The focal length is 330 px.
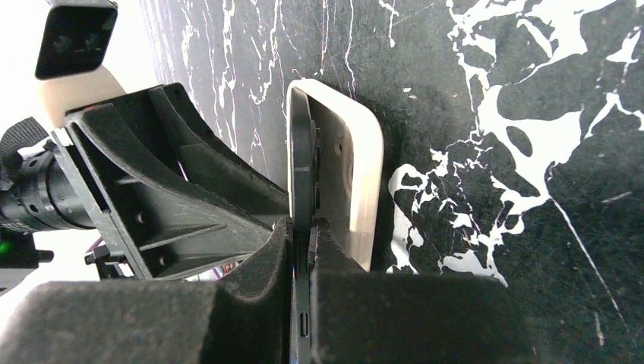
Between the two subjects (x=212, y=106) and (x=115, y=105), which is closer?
(x=115, y=105)

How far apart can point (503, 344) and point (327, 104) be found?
0.119 metres

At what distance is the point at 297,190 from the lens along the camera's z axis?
0.383 ft

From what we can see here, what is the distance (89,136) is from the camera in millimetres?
154

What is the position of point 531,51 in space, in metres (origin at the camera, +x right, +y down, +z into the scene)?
(0.053, -0.034, 0.082)

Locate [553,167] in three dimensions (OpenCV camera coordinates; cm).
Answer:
(6.1, -0.5, 8.6)

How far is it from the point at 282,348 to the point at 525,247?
0.077 meters

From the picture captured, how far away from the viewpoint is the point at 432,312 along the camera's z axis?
0.032m

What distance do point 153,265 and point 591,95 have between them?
20.4 centimetres

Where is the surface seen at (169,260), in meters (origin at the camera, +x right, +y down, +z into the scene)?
(-0.090, 0.044, 0.194)

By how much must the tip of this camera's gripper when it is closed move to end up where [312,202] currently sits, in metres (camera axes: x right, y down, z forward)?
(0.004, -0.011, -0.028)

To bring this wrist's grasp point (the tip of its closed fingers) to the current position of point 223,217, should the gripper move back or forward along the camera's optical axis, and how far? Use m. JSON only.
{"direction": "forward", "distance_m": 0.032}

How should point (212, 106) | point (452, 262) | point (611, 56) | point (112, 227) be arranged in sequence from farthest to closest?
1. point (212, 106)
2. point (112, 227)
3. point (452, 262)
4. point (611, 56)

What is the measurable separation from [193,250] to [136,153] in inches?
2.53

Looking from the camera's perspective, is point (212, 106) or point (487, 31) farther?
point (212, 106)

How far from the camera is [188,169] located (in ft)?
0.706

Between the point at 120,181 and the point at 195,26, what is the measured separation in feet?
0.636

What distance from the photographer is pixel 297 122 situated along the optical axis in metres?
0.115

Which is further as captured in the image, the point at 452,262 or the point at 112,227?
the point at 112,227

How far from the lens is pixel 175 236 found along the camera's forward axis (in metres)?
0.183

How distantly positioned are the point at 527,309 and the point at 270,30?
0.591 ft

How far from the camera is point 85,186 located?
17.0 cm

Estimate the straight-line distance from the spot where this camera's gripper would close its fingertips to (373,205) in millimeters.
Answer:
35

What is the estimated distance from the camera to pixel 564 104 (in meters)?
0.080

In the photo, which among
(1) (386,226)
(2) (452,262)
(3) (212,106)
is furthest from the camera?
(3) (212,106)

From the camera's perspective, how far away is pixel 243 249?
191 millimetres

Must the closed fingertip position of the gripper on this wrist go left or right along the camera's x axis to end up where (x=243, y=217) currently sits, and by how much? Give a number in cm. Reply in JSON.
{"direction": "left", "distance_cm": 3.6}
